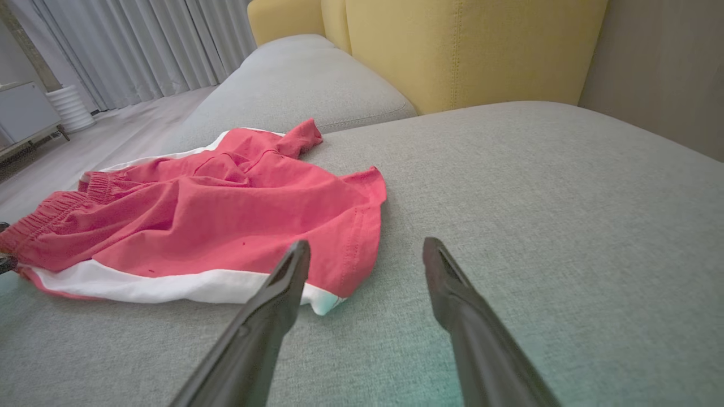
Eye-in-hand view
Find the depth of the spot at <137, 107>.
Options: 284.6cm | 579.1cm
284.6cm
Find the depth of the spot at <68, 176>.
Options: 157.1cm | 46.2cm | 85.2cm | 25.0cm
157.1cm
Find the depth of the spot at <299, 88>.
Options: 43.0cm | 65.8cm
65.8cm
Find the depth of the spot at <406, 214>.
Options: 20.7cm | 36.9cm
20.7cm
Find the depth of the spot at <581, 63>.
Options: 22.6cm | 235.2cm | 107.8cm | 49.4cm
49.4cm
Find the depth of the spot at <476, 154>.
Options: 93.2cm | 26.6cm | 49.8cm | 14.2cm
26.6cm
